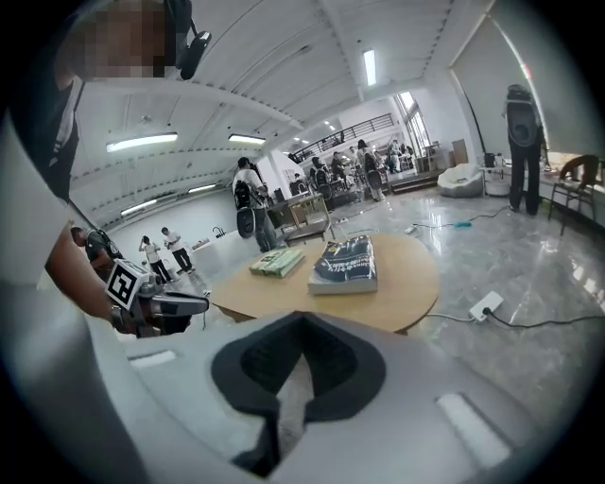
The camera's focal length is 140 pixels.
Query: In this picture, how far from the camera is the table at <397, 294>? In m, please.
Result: 0.28 meters.
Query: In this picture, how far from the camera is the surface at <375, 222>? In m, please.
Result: 2.01 meters.
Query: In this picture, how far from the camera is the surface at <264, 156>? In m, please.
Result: 4.74 meters.
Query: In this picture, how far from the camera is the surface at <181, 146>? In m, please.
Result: 2.34 meters.
